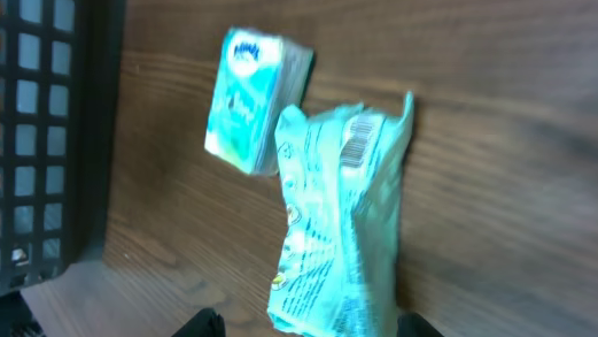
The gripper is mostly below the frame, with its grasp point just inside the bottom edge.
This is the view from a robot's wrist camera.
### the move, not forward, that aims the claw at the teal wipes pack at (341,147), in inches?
0.4 inches to the right, then 0.8 inches up

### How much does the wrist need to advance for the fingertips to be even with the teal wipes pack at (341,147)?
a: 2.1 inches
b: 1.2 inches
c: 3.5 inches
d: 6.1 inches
c: 3.5 inches

